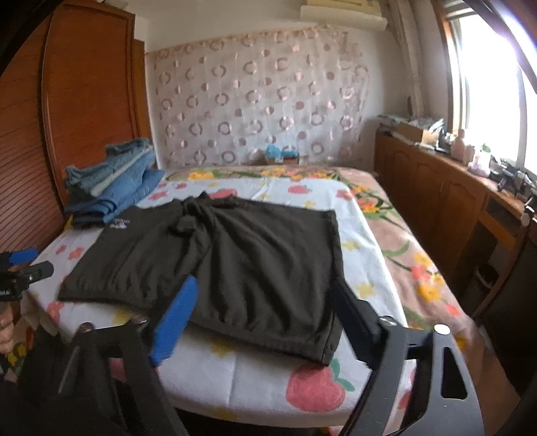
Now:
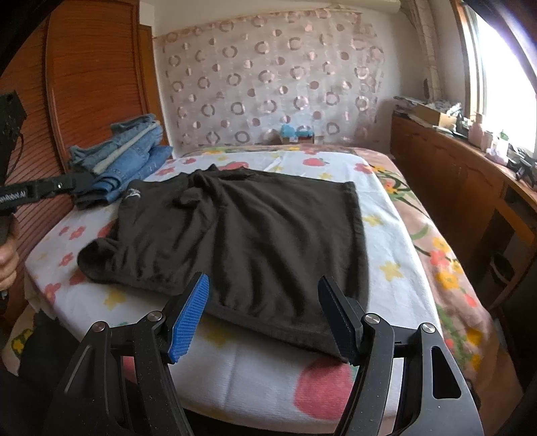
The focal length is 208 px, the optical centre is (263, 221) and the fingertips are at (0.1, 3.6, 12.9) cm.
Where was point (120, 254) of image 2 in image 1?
[122, 276]
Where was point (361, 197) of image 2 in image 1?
[341, 224]
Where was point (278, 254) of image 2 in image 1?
[267, 279]
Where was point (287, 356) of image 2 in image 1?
[278, 362]
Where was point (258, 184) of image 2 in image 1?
[248, 213]
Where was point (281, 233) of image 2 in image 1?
[270, 260]
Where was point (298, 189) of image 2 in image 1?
[284, 218]
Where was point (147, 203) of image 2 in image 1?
[145, 230]
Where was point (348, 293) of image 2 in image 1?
[327, 312]
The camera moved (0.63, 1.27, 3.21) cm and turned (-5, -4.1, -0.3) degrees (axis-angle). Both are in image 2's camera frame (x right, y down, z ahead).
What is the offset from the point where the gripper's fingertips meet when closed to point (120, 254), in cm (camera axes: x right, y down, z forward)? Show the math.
In image 1: (122, 276)
Lens distortion: large, but it has little effect on this depth
Without the rotation = (122, 276) rotated by (5, 4.1, 0.3) degrees = (145, 254)
Disparity in x = 145 - 120 = 25 px
Pixels from centre = 145 - 263 = -118 px
Depth = (focal length * move right - pixels from centre * move ahead) / disparity = (208 * 0.63 - (-118) * 3.21) / 25 = (131.04 - (-378.78)) / 25 = 509.82 / 25 = 20.4 cm
Right of the camera: about -17.2 cm
Down from the camera: about 3.9 cm
Offset = (right, down, depth) - fingertips = (-17.2, 3.9, 20.4) - (0.1, 3.6, 12.9) = (-17.3, 0.3, 7.5) cm
Would the fingertips close on that exact spot? no
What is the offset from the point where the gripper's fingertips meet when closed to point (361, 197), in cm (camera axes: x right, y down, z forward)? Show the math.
In image 1: (341, 224)
Lens distortion: small
Without the rotation = (341, 224) rotated by (5, 4.1, 0.3) degrees = (359, 206)
Disparity in y = 206 - 197 = 9 px, too small to triangulate
Depth: about 27.0 cm
Right of the camera: about 14.0 cm
Down from the camera: about -3.5 cm
Offset = (right, down, depth) - fingertips = (14.0, -3.5, 27.0) - (0.1, 3.6, 12.9) = (13.9, -7.1, 14.1) cm
Would the fingertips close on that exact spot? no
